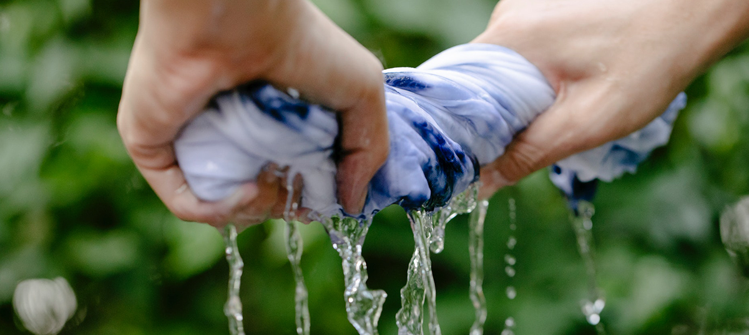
Input: Next: overall length of the twisted cloth at 422,134. Answer in a sentence.
Output: I make the twisted cloth at 422,134 about 310 mm.
Input: Would you say the twisted cloth at 422,134 is wider than 180 mm?
Output: Nope.
Input: If I'm looking through this camera, how far away is the twisted cloth at 422,134? Answer in a sentence.
Output: It's about 611 mm away.
